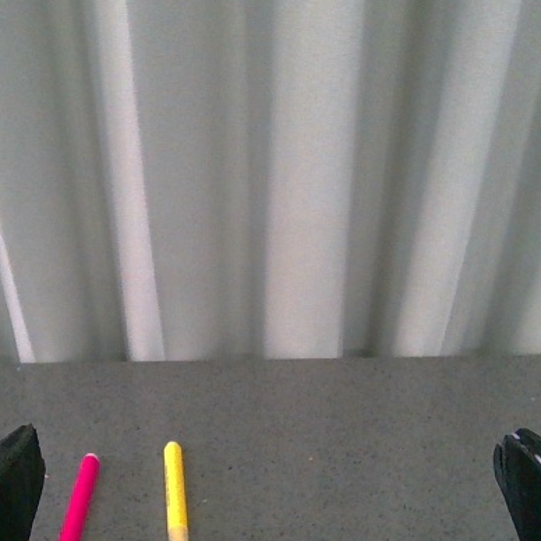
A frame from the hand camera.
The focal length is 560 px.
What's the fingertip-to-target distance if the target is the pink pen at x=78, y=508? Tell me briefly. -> Measured from the fingertips, the pink pen at x=78, y=508 is 38.7 centimetres away.
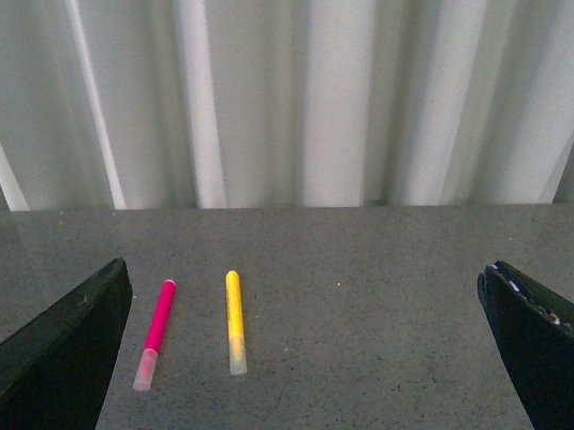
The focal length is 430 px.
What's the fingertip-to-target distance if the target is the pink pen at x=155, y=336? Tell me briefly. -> Measured from the fingertips, the pink pen at x=155, y=336 is 37.7 centimetres away.
